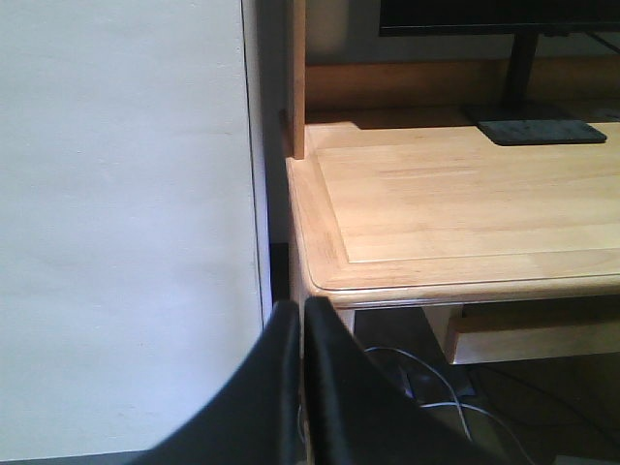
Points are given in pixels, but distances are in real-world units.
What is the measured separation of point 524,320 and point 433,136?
36.2 centimetres

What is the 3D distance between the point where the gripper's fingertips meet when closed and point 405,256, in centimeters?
38.1

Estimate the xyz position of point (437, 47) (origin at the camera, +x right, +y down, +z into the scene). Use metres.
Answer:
(0.249, -0.300, 0.877)

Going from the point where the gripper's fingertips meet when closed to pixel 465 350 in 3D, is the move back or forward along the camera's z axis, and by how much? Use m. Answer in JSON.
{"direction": "forward", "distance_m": 0.376}

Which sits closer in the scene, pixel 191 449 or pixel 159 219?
pixel 191 449

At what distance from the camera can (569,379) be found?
1.290m

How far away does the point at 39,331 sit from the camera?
80.9 cm

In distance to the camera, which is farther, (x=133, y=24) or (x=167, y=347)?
(x=167, y=347)

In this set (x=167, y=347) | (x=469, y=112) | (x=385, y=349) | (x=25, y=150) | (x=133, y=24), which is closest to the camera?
(x=133, y=24)

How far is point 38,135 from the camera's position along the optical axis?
64.1 cm

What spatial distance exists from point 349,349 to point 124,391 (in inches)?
32.74

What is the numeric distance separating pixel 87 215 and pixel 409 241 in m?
0.473

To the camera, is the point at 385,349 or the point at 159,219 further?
the point at 385,349

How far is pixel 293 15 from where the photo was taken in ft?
1.983

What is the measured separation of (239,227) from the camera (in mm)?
744

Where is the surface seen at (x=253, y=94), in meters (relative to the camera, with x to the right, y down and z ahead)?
(-0.063, -0.160, 0.650)

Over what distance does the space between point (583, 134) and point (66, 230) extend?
799 mm

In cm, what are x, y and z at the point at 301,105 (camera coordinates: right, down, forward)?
(0.2, -14.8, 65.9)

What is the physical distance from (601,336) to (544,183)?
7.99 inches

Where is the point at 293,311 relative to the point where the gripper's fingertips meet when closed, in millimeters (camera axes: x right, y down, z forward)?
(-2, -8, -14)

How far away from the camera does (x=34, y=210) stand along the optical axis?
69.7 cm

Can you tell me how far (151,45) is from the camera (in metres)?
0.595

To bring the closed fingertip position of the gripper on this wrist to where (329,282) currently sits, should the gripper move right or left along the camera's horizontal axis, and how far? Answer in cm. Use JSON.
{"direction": "right", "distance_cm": 2.8}

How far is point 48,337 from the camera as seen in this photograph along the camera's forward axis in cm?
81.8

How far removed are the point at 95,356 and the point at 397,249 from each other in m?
0.617

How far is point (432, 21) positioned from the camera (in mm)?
677

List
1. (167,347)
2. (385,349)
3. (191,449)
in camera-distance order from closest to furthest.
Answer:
(191,449)
(167,347)
(385,349)
